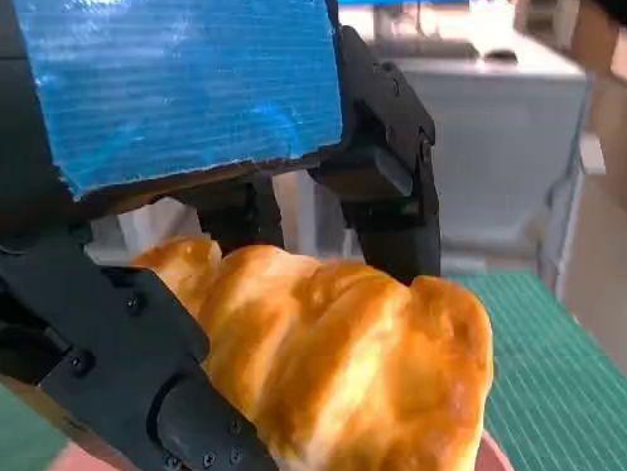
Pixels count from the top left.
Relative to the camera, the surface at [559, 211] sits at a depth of 101.3 cm.
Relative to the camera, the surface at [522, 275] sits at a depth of 49.3 cm.
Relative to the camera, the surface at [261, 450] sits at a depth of 11.2 cm.
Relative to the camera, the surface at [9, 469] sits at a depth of 31.8 cm.
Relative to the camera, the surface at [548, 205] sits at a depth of 102.4 cm.
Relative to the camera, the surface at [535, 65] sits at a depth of 103.0 cm.
